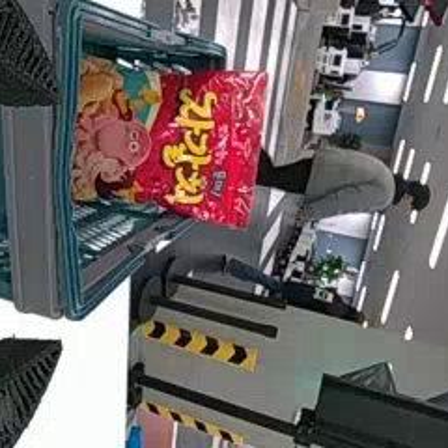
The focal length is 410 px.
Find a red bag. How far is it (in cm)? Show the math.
Pixel: (170, 126)
Opposite edges: (162, 205), (174, 75)
Size in pixels = sqrt((174 - 162)^2 + (205 - 75)^2) = 131 px
Actual size: about 14.4 cm
Distance from the camera = focal length * actual size / size in pixels = 410 * 14.4 / 131 = 45.1 cm
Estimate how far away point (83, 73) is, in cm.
41.6
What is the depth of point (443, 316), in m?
5.066
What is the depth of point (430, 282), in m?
5.997
